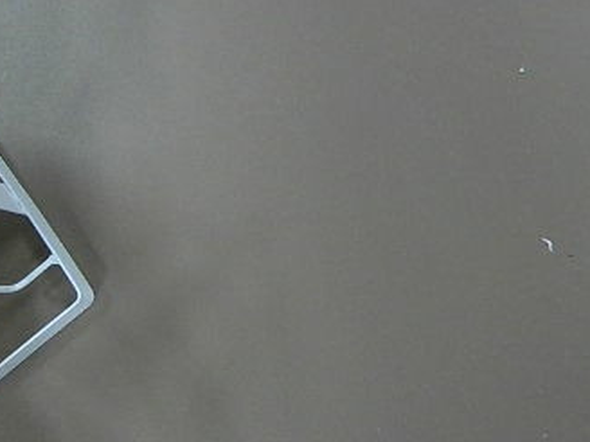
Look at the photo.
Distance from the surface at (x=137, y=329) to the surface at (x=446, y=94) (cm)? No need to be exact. 19 centimeters
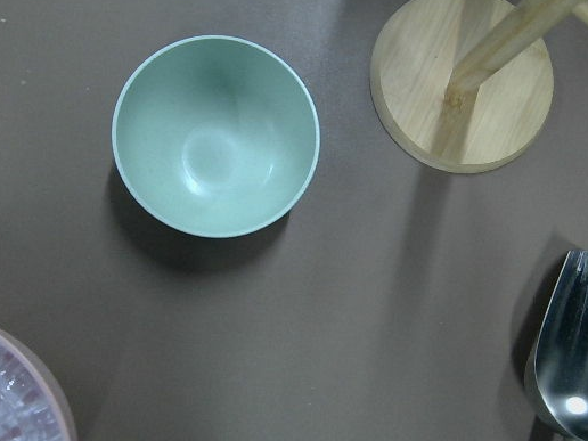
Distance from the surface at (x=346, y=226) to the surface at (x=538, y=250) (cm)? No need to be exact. 16 centimeters
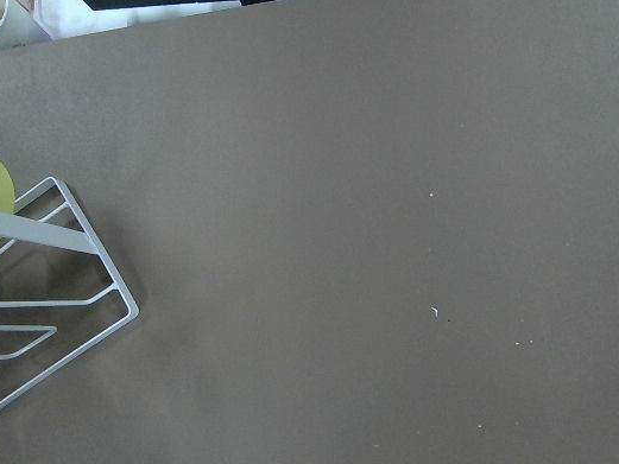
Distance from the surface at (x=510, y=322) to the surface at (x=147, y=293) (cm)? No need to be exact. 27 centimeters
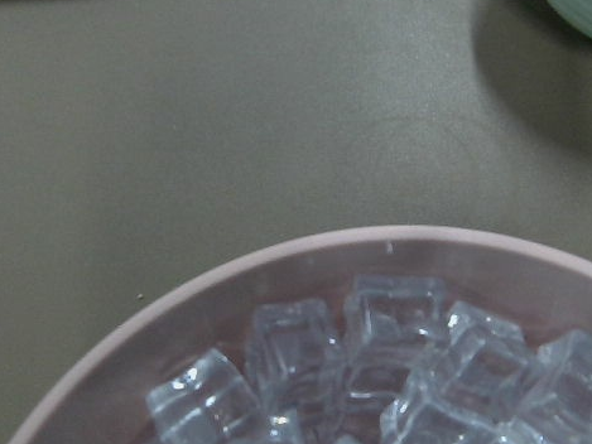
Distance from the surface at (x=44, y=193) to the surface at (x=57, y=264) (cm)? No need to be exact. 3 centimeters
